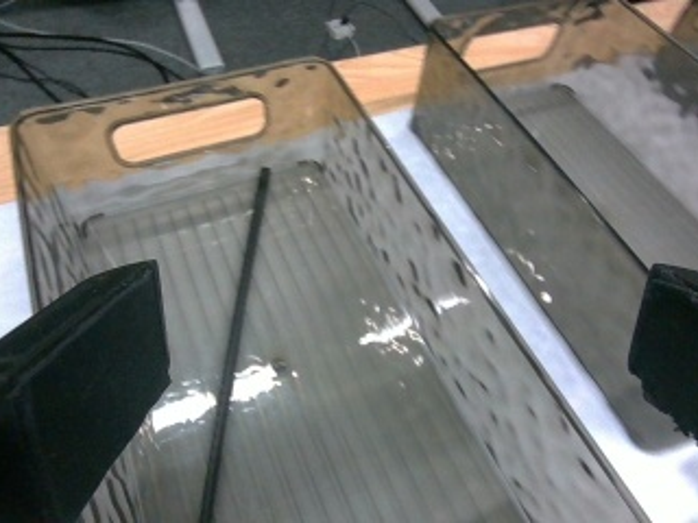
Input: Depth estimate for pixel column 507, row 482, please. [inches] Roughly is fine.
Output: Estimated at 8in.
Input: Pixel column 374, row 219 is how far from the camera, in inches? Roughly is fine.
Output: About 10in.
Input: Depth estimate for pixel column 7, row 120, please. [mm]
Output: Maybe 1194mm.
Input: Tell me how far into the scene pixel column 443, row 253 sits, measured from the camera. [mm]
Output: It's about 202mm away.
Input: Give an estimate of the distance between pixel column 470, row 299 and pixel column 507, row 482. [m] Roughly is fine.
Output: I'd say 0.09m.
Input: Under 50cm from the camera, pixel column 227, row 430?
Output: Yes.
